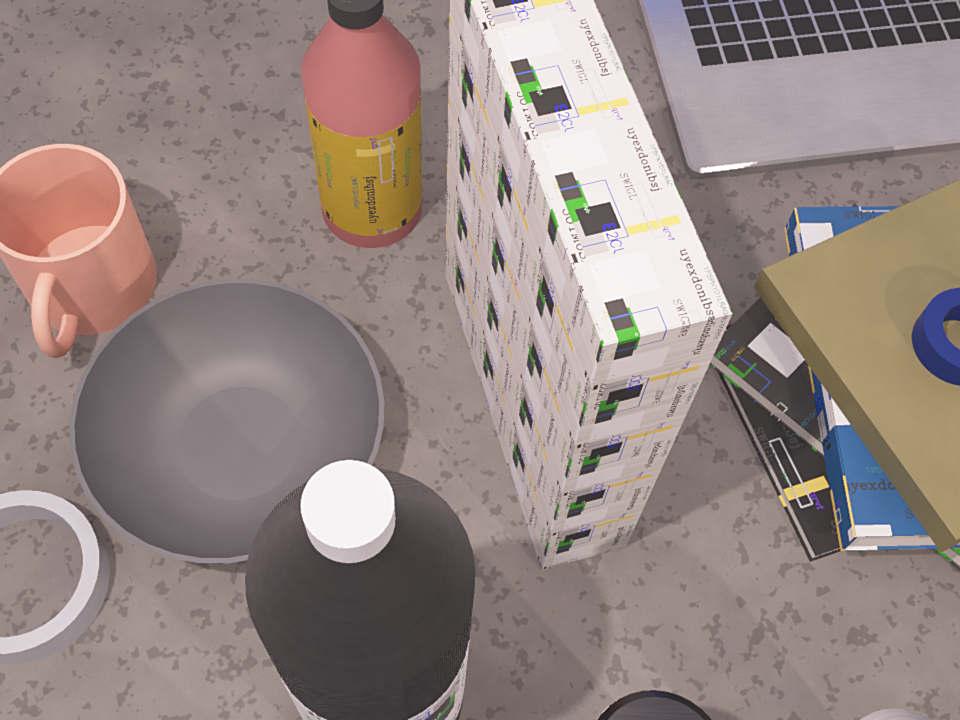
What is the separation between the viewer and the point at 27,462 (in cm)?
71.9

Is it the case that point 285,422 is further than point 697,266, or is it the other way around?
point 285,422

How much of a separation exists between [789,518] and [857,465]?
5.9 centimetres

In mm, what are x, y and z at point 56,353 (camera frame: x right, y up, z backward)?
(-251, 4, -707)

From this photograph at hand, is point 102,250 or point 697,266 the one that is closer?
point 697,266

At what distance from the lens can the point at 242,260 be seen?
78.9cm

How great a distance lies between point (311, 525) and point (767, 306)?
420 mm

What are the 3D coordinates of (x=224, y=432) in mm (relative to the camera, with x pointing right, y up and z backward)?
(-156, -44, -728)

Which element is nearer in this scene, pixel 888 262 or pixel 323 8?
pixel 888 262

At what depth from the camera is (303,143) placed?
0.83m

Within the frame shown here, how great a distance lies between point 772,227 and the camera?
0.81 metres

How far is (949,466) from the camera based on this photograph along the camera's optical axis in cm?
65.7

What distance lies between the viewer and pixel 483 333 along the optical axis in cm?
69.7

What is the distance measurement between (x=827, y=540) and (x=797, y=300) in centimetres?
14.2

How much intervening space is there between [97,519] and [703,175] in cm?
45.7

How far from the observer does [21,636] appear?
0.65 meters

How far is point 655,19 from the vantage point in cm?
88.1
